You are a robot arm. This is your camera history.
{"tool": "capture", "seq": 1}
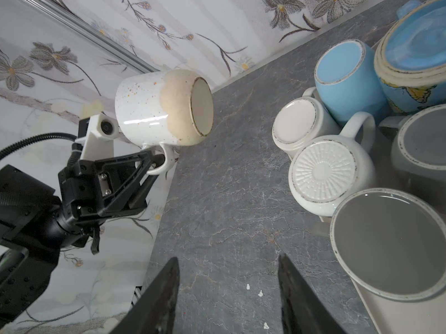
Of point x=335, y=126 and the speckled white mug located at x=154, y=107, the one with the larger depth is point x=335, y=126.
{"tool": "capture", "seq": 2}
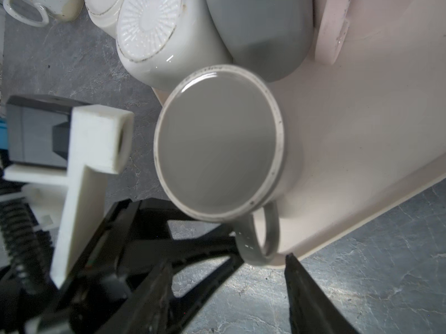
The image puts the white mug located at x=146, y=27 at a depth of 15.4 cm.
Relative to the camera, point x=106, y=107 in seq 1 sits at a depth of 65.4 cm.
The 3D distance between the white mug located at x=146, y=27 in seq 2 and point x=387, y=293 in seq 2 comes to 28.1 cm.
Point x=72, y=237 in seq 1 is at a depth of 26.0 cm.
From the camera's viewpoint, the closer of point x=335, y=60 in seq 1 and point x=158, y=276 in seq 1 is point x=158, y=276 in seq 1.
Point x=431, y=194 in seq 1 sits 16.8 cm from the camera.
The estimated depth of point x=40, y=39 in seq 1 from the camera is 54.8 cm.
